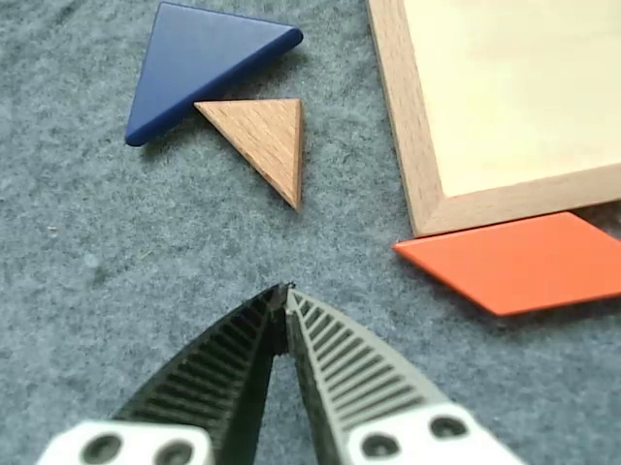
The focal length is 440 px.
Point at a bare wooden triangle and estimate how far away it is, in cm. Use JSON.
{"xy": [262, 140], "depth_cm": 13.2}
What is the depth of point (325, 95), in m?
0.14
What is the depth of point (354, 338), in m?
0.10
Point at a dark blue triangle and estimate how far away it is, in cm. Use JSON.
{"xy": [199, 58], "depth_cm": 13.7}
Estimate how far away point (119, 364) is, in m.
0.14
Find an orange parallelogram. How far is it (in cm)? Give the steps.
Location: (514, 266)
Endpoints: (503, 224), (519, 313)
Apparent size = sqrt((519 - 503)^2 + (313 - 224)^2) = 90 px
True size: about 2.4 cm
Distance = focal length * true size / apparent size = 440 * 2.4 / 90 = 11.7 cm
